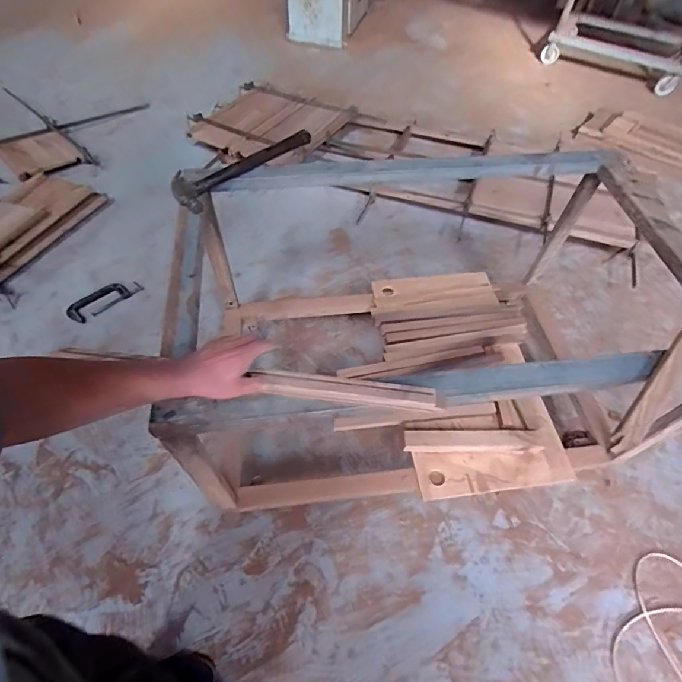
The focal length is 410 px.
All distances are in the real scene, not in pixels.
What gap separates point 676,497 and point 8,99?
312.8cm

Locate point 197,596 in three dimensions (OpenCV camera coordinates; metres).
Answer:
(-0.391, 0.694, 1.124)

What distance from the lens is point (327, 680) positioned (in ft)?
3.394

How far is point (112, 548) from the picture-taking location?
1173 mm

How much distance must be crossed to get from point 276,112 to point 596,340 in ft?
6.396

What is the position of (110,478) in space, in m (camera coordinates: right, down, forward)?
(-0.715, 0.428, 1.284)

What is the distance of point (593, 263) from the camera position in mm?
1955

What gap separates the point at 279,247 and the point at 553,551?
1.515 meters

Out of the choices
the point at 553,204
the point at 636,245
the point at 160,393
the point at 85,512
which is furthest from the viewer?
the point at 553,204

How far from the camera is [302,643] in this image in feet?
3.539

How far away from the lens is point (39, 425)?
414mm

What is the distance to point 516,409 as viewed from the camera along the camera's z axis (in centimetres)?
124.8

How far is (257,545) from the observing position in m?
1.194

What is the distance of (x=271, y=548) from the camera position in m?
1.195

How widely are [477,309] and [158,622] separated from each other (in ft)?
4.390

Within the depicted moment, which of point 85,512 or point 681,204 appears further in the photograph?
point 681,204

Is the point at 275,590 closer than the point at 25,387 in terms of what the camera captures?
No

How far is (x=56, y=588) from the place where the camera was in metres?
1.115

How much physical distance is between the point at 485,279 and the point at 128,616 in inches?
60.08

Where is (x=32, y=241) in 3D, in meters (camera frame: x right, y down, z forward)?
(-1.218, -0.395, 1.635)

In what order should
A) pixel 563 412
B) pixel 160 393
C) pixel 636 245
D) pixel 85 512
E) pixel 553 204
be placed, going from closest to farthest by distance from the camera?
pixel 160 393
pixel 85 512
pixel 563 412
pixel 636 245
pixel 553 204

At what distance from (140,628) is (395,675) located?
66.9 cm

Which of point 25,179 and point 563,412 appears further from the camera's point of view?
point 25,179
